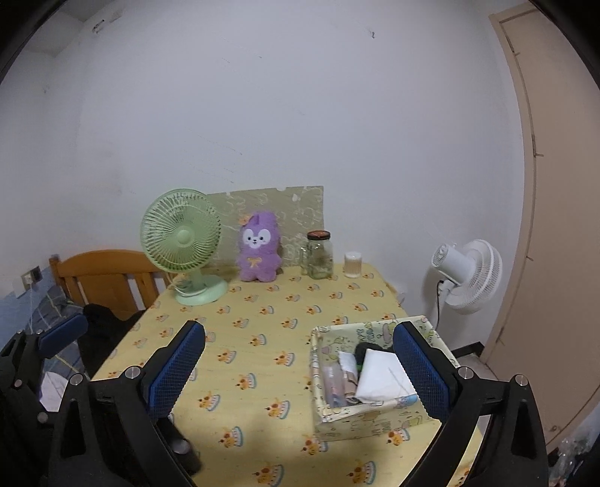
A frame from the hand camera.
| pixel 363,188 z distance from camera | 74.2 centimeters. |
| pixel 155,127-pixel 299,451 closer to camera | Pixel 299,451. |
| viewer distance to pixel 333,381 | 30.6 centimeters. |
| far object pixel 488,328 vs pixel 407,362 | Pixel 488,328. |
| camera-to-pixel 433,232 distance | 80.1 centimeters. |
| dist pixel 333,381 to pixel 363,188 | 62.8 centimeters. |
